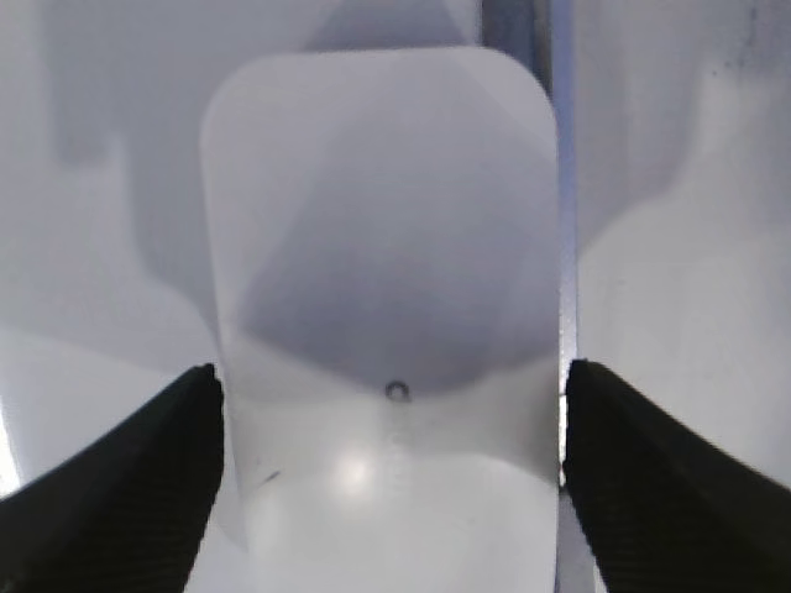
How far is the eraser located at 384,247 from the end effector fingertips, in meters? around 0.032 m
